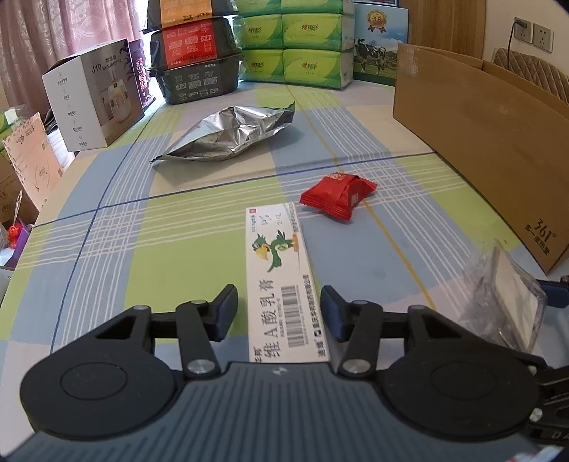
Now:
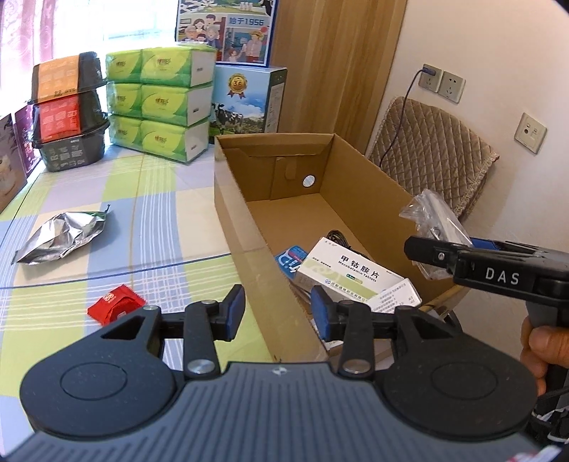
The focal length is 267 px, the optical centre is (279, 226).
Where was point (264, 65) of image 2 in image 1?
[395, 5]
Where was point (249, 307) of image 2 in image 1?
[477, 194]
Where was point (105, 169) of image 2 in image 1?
[247, 95]
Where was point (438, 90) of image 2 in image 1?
[532, 41]
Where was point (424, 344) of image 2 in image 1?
on the gripper
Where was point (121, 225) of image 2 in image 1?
[301, 129]
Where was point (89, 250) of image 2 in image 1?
[267, 149]
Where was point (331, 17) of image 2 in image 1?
out of view
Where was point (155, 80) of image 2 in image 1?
[298, 8]
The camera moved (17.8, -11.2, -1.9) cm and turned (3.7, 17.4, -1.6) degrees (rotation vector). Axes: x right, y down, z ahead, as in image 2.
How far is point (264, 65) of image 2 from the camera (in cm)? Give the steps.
Match in image 1: (395, 5)
Lens distortion: too large to triangulate
Estimated depth: about 52.3 cm
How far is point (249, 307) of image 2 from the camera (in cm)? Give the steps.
Match in image 1: (477, 194)
Lens distortion: too large to triangulate
Estimated depth: about 31.0 cm
